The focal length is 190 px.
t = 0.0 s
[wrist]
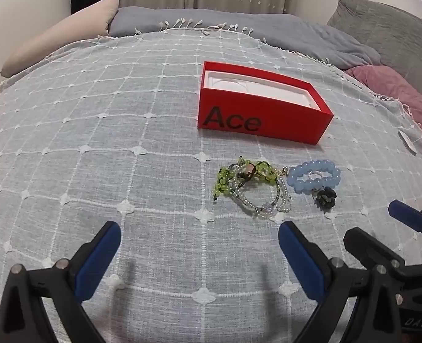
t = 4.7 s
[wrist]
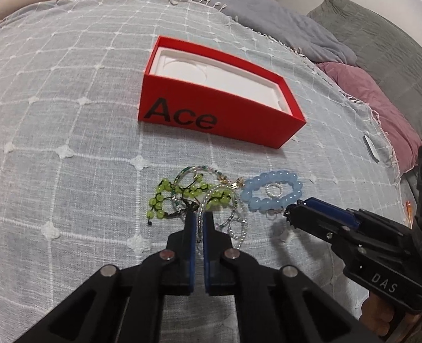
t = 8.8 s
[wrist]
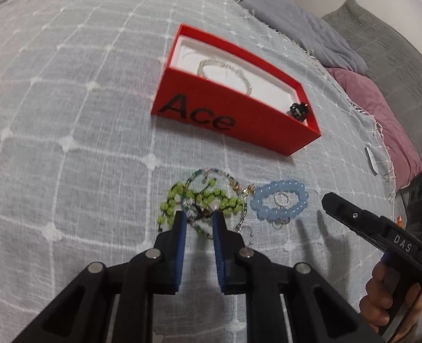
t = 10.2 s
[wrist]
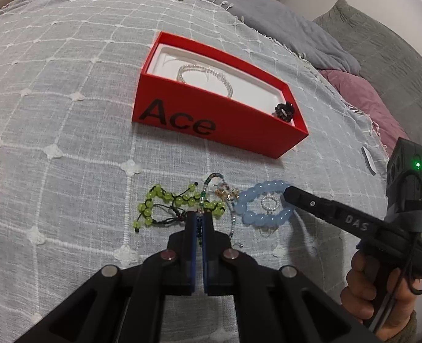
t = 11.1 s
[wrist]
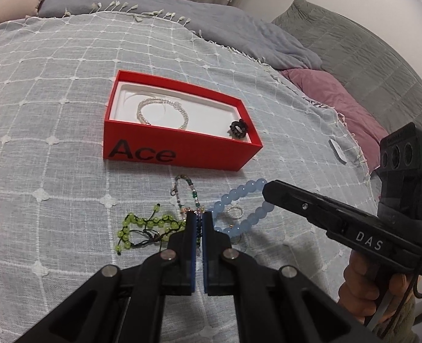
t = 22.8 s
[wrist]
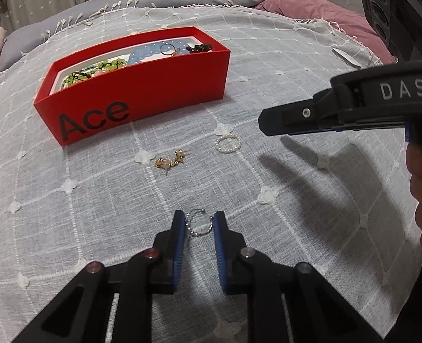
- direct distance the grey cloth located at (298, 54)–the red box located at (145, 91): 329 millimetres
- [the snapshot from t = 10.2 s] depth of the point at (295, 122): 203 millimetres
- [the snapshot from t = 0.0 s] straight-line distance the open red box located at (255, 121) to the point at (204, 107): 65 millimetres
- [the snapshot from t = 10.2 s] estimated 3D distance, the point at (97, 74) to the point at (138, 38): 120 millimetres
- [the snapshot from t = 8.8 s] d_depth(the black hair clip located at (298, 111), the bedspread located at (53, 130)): 85 millimetres
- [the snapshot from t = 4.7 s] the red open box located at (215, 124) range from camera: 191 millimetres
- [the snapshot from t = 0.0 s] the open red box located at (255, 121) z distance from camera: 223 millimetres
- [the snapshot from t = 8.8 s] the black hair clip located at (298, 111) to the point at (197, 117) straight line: 122 millimetres
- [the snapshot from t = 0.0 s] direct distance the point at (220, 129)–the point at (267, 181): 90 millimetres
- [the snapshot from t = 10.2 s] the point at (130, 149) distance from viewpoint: 152 millimetres
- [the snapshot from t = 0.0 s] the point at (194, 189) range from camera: 179 millimetres
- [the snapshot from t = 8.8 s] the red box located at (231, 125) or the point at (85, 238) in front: The point at (85, 238)
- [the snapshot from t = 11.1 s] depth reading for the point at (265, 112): 416 millimetres
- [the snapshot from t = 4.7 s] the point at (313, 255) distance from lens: 174 millimetres
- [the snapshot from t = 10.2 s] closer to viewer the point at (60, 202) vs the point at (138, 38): The point at (60, 202)
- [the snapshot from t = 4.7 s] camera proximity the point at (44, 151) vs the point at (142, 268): The point at (142, 268)
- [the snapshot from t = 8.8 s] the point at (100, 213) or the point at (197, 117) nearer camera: The point at (100, 213)
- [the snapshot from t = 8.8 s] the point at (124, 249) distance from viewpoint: 112 millimetres
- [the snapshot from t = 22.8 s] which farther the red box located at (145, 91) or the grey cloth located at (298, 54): The grey cloth
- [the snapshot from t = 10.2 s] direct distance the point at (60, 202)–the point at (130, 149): 76 millimetres
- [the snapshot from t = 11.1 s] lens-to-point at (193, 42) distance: 505 millimetres
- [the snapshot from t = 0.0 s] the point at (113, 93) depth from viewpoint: 275 millimetres
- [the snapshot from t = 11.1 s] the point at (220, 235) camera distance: 94 millimetres
